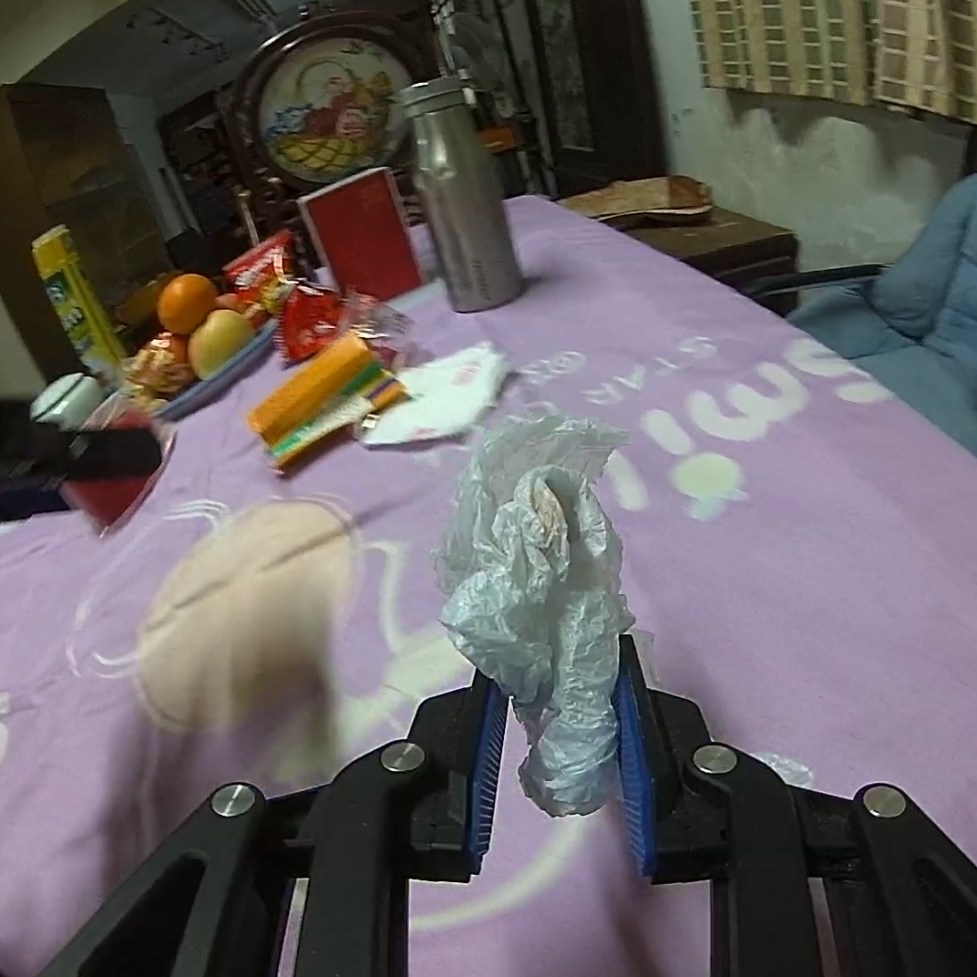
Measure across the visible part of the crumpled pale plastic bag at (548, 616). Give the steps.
True span ≈ 3.8 cm
Edge pixels: (441, 622), (629, 612)
Apparent span = √((629 − 441)² + (622 − 612)²) = 188 px
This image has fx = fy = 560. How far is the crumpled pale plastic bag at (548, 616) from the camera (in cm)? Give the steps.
Depth = focal length × true span / apparent span = 560 × 3.8 / 188 = 11.3 cm
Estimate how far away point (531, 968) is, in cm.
12.2
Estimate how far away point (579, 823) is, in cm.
15.5
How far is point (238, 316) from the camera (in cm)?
51.1
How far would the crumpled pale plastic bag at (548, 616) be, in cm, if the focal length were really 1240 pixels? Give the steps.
Depth = focal length × true span / apparent span = 1240 × 3.8 / 188 = 25.1 cm
